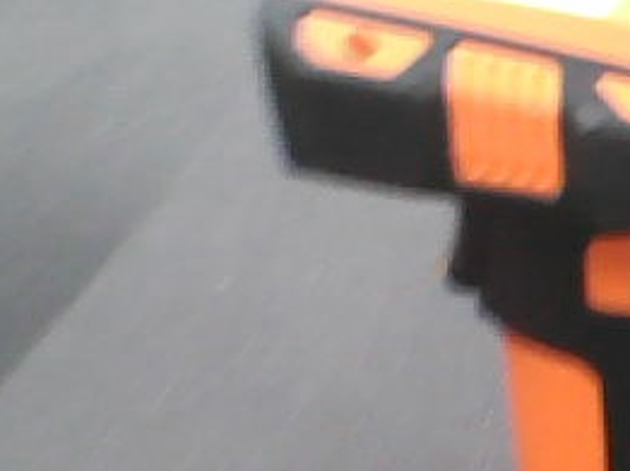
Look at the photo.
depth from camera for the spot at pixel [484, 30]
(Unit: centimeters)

22.9

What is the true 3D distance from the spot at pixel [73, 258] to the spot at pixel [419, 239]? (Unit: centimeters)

15.4

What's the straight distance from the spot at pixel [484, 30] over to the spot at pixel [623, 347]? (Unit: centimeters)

8.2

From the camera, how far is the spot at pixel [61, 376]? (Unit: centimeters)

46.0

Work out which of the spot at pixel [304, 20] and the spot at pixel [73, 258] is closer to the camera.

spot at pixel [304, 20]

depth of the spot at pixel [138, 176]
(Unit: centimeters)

59.4

